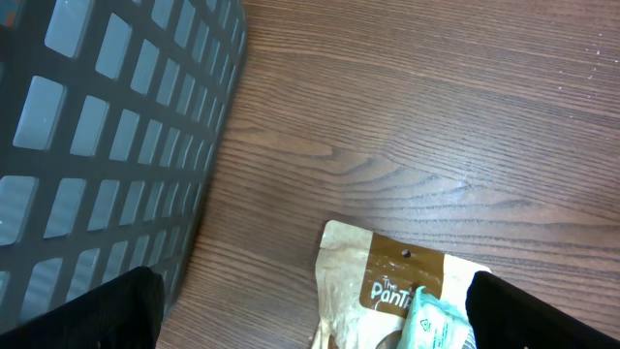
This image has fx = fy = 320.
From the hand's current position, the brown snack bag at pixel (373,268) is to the right.
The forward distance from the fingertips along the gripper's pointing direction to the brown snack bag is 5.6 inches.
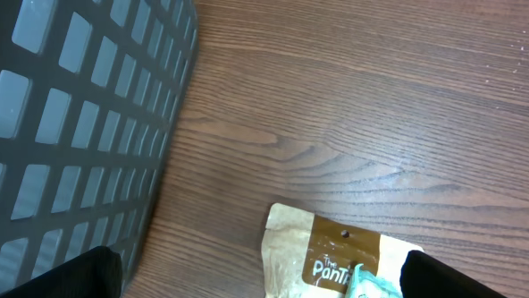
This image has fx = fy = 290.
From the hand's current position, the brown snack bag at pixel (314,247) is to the right.
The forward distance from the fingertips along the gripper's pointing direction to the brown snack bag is 5.6 inches.
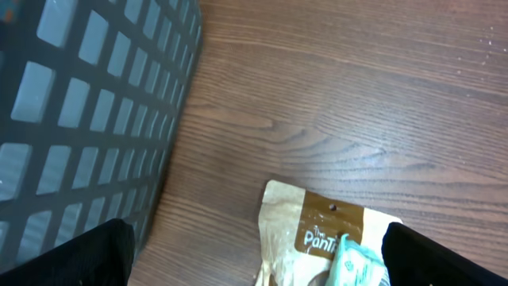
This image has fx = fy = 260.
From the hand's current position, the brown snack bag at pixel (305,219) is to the right.
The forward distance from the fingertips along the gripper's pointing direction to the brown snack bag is 5.6 inches.
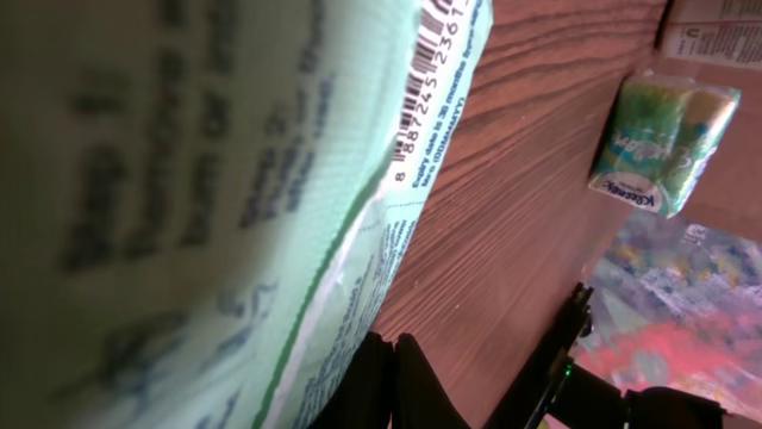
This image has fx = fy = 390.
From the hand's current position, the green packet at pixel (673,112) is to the right.
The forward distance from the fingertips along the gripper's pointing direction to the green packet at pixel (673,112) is 5.3 inches.
